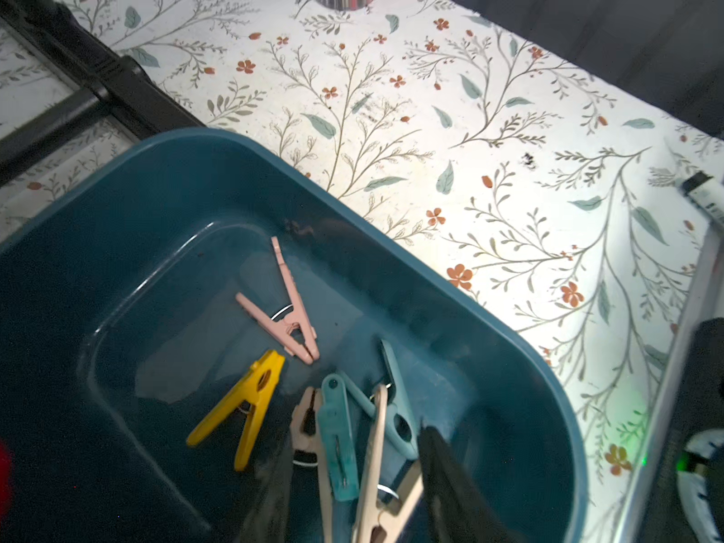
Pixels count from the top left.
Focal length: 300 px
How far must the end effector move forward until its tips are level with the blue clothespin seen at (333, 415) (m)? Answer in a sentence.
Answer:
Only counting the approach direction, the blue clothespin seen at (333, 415) is forward of the fingertip plane by 0.044 m.
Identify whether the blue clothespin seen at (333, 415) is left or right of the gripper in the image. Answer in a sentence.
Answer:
Measured against the claw, the blue clothespin seen at (333, 415) lies left.
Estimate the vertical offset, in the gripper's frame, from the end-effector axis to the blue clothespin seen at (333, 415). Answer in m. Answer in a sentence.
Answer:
The up/down offset of the blue clothespin seen at (333, 415) from the tool axis, in the end effector's frame, is 0.042 m down.
